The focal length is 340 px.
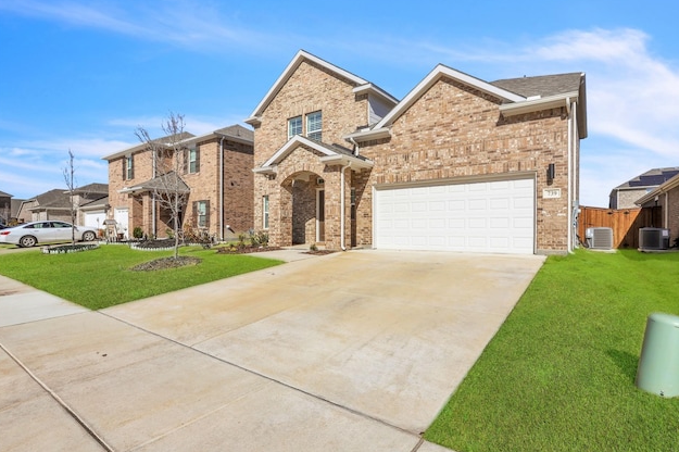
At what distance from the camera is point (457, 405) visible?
2.99 metres

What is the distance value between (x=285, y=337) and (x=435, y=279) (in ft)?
12.6

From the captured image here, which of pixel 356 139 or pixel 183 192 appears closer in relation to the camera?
pixel 356 139

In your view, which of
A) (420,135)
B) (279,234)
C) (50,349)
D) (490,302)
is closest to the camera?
(50,349)

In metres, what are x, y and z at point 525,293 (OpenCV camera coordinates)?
(3.30, 1.20, 6.06)

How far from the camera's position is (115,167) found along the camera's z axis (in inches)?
1077

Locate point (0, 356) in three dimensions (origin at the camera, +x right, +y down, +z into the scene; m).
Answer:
(-4.37, 1.69, 4.46)

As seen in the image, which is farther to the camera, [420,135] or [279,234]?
[279,234]

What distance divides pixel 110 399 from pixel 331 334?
8.42 ft

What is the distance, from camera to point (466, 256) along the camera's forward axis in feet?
33.4

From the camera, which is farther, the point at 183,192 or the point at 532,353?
the point at 183,192

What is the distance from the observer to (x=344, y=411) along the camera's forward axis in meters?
3.02

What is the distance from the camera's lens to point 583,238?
48.8 ft

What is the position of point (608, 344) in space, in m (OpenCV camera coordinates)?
(3.13, 1.38, 3.96)

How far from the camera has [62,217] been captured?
37760mm

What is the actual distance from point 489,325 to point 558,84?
9915 millimetres

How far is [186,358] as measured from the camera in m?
4.26

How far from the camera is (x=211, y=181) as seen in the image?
2067 cm

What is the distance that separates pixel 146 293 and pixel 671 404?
8419mm

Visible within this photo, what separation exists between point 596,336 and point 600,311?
43.5 inches

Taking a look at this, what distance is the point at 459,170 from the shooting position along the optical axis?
11.3 m

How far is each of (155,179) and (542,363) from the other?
940 inches

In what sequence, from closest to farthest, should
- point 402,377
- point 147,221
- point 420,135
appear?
point 402,377, point 420,135, point 147,221
